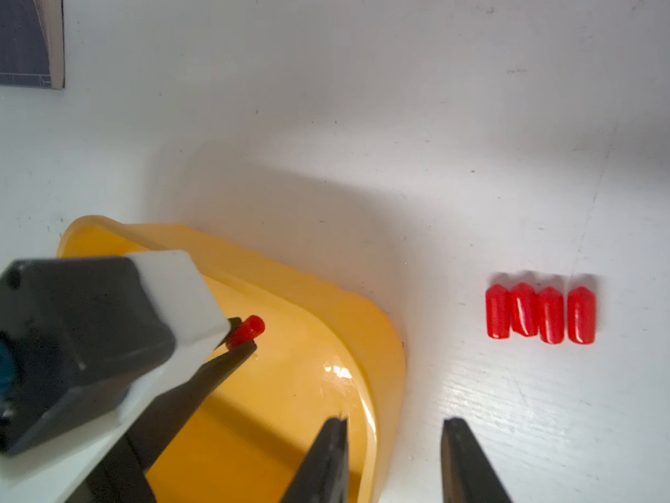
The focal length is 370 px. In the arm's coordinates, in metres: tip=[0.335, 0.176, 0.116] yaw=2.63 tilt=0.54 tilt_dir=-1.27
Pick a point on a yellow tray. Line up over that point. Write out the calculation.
Yellow tray: pixel (325, 366)
Where the gripper would land: (471, 313)
Error right in the image ~ -0.090 m
Error up in the image ~ -0.044 m
Image right, in the arm's axes = (cos(yaw), sin(yaw)) = (cos(2.63), sin(2.63)) = (-0.872, 0.490)
Image up, in the arm's axes = (-sin(yaw), cos(yaw)) = (-0.490, -0.872)
Move = error right * image right + error up * image up = -0.090 * (-0.872, 0.490) + (-0.044) * (-0.490, -0.872) = (0.100, -0.006) m
Goal = tip + move = (0.335, 0.176) + (0.100, -0.006) = (0.435, 0.170) m
Length of the move = sqrt(0.100**2 + (-0.006)**2) = 0.100 m
Lined up to begin with (within 0.02 m)? 0.100 >= 0.02, so no
